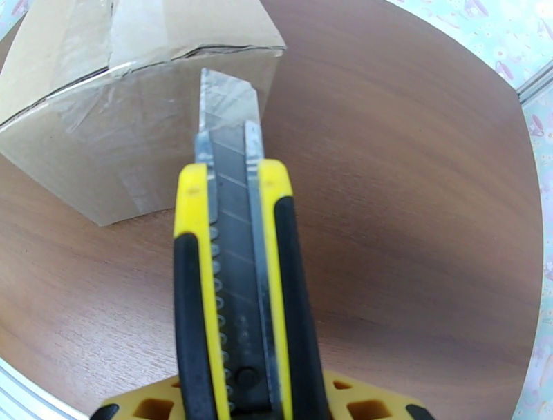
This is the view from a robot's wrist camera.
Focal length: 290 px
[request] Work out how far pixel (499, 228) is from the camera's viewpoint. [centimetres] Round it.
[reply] Around 28 centimeters.
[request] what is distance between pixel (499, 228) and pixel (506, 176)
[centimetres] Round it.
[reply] The distance is about 10 centimeters.
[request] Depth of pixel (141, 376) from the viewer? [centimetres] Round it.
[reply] 20 centimeters from the camera.
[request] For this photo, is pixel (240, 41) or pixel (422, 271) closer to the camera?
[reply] Pixel (240, 41) sits closer.
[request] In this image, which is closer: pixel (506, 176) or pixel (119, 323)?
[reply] Pixel (119, 323).
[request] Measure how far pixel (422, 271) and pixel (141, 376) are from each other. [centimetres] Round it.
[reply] Somewhere around 28 centimeters.
